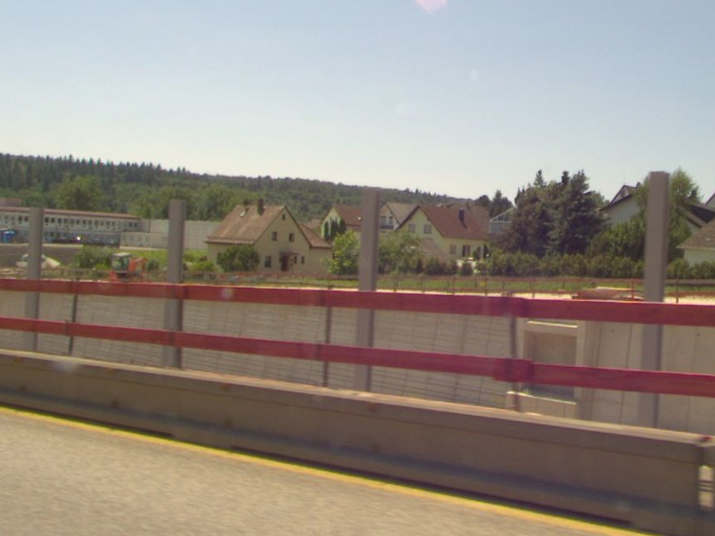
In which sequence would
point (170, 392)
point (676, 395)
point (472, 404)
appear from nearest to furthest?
point (170, 392) < point (676, 395) < point (472, 404)

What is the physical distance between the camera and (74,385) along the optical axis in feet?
26.7

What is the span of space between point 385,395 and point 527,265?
24.3 metres

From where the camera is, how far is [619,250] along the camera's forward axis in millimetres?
68499

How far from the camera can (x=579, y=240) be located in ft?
251

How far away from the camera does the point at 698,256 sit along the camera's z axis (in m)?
61.4

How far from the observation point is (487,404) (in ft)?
119

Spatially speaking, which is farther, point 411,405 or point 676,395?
point 411,405

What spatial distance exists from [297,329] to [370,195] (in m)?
31.5

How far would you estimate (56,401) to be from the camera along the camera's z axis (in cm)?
815

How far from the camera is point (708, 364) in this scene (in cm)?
3023

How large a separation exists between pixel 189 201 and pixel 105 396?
9.60 meters

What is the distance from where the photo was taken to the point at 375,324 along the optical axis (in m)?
13.9

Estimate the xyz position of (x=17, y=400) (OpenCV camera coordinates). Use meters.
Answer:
(-3.22, 1.22, 8.58)

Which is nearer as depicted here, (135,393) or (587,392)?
(135,393)

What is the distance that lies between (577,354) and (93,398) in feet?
91.2

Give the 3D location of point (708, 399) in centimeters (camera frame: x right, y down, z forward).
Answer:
(1346, 487, 2998)

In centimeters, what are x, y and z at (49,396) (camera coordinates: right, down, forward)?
(-285, 117, 835)

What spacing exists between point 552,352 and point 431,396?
6377 millimetres

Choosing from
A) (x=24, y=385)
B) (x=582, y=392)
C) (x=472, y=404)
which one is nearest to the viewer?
(x=24, y=385)

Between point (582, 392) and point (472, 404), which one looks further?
point (472, 404)

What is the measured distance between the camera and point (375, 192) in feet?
45.1

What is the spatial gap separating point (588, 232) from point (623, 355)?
4636cm
